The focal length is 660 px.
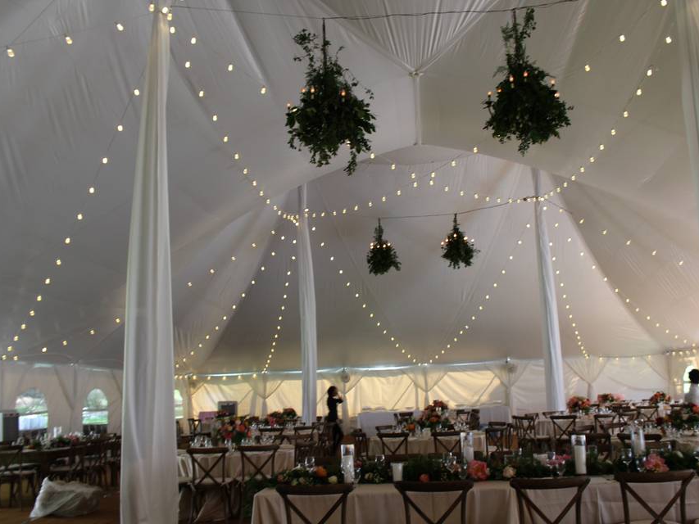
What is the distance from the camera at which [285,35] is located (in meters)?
7.70

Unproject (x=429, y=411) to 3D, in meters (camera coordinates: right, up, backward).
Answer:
(1.13, -2.11, -9.32)

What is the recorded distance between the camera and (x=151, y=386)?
15.2ft

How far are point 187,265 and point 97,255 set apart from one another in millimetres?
3782

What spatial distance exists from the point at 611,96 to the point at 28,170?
667 centimetres

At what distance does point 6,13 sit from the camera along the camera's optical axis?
533cm

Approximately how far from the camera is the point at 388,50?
8414 mm

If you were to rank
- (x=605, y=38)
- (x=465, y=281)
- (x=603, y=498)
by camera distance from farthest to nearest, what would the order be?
(x=465, y=281) → (x=605, y=38) → (x=603, y=498)

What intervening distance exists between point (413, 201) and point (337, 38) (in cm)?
655

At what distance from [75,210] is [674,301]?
38.4 feet

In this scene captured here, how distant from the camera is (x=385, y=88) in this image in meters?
9.12

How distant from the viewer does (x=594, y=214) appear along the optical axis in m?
12.9

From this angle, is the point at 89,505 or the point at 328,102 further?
the point at 89,505

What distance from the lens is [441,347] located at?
17332 millimetres

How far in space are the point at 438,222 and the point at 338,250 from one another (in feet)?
7.70

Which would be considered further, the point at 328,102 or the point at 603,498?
the point at 328,102

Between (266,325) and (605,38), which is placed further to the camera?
(266,325)

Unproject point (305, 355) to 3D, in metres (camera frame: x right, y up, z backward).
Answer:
(-0.83, -1.77, -12.53)

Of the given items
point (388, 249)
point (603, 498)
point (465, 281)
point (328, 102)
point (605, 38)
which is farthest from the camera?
point (465, 281)

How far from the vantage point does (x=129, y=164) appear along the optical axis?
7663 mm

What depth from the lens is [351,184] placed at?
13908 mm

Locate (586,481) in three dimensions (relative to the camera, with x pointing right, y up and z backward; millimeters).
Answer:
(1390, -1286, -3863)

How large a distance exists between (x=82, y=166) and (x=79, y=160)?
119 mm
